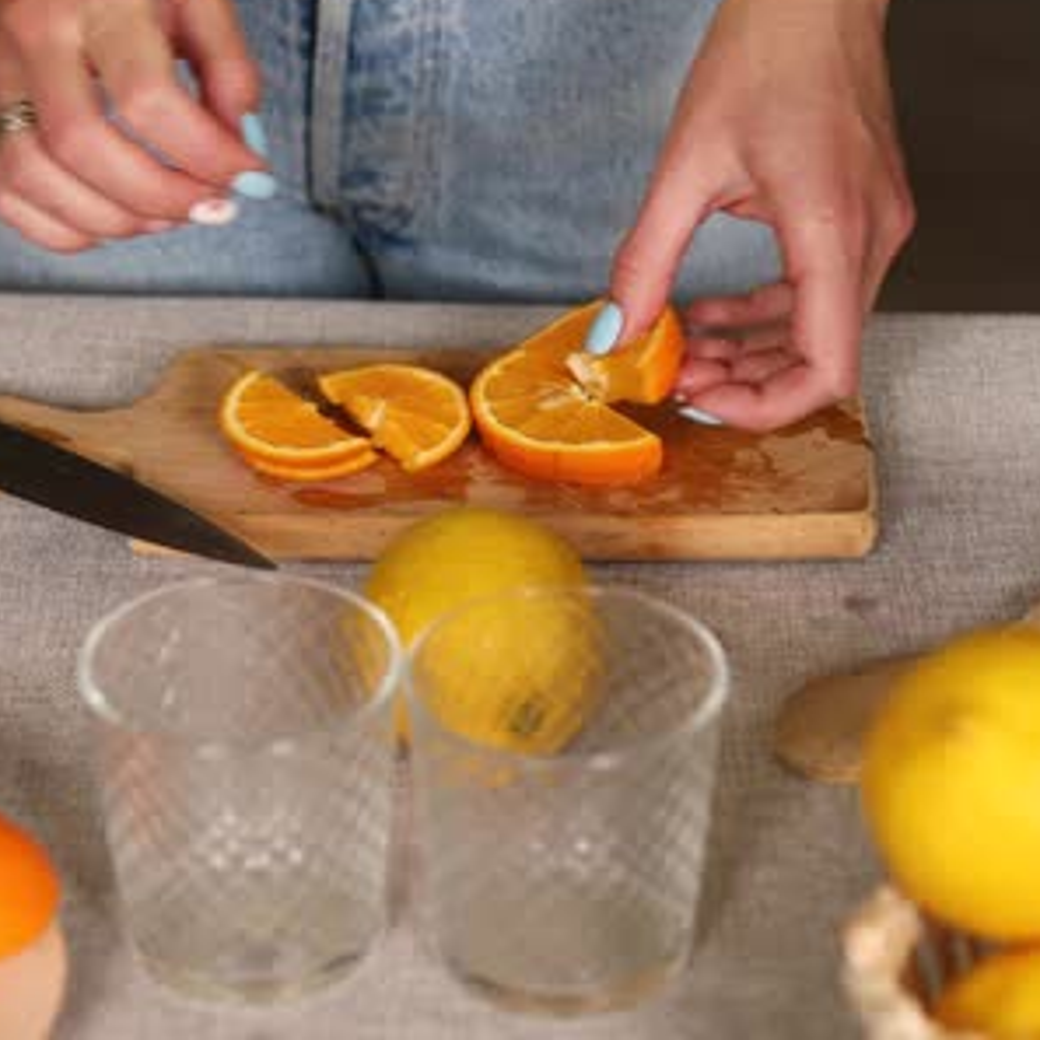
Query: How far away from the viewer does the wooden spoon sit? Round it.
Result: 108 centimeters
Query: If you measured from the camera, how much farther would the spot at x=919, y=362 be than the lemon seen at x=1020, y=786? Round it.
Result: 43 centimeters
Query: Which lies at a shorter distance from the camera: the spot at x=509, y=716 or the spot at x=835, y=569?
Result: The spot at x=509, y=716
Query: Estimate depth: the textured glass seen at x=246, y=779. Round it.
Result: 95 centimeters
Query: Which is nearer to us in this shot, the empty glass tumbler seen at x=565, y=793 or the spot at x=253, y=502?
Result: The empty glass tumbler seen at x=565, y=793
Query: How far are the empty glass tumbler seen at x=565, y=793 and the wooden spoon seen at x=863, y=691 from each other? Round it.
Result: 16 centimeters
